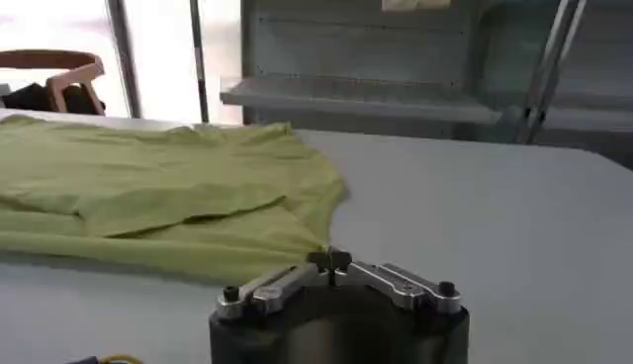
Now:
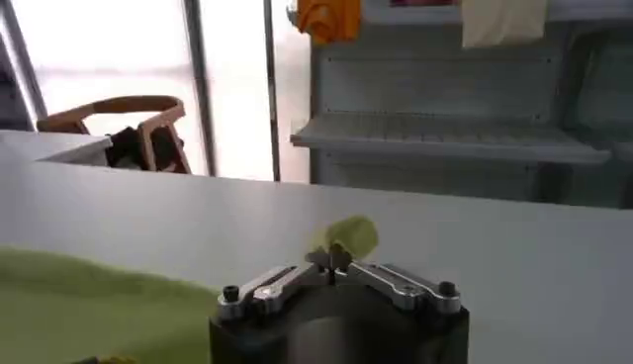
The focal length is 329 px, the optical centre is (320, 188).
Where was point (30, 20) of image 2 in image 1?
out of view
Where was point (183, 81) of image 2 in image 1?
[100, 32]
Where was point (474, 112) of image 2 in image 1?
[398, 78]
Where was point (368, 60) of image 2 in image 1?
[299, 22]
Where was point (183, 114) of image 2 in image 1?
[102, 72]
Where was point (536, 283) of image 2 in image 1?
[413, 185]
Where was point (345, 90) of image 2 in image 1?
[277, 52]
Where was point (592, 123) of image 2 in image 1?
[494, 90]
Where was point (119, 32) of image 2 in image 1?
out of view
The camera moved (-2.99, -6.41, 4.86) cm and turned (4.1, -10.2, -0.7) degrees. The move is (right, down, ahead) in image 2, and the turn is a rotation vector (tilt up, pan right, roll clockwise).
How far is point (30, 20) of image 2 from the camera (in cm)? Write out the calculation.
Match in image 1: out of view, so can't triangulate
Depth by eye ≈ 190.3 cm
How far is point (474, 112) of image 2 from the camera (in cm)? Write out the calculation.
Match in image 1: (398, 78)
Lens distortion: small
With the camera's turn undone = (398, 78) rotated by (-4.1, 10.2, 0.7) degrees = (462, 99)
Shift in y = 99 − 112 = -13 px
Pixels from centre = 99 − 188 = -89 px
Depth = (focal length × move down − pixels from centre × move ahead) ÷ shift = (329 × (-6.41) − (-89) × 4.86) ÷ (-13) = (-2108.89 − (-432.54)) ÷ (-13) = -1676.35 ÷ (-13) = 128.9 cm
